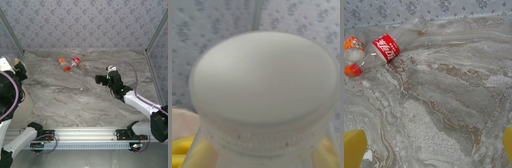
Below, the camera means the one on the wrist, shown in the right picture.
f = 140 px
Approach-axis distance from fingertips to the orange cap located at x=352, y=70, please.
Answer:
about 0.251 m
Operator check: the orange cap located at x=352, y=70 left or right of TCP?
Answer:
left
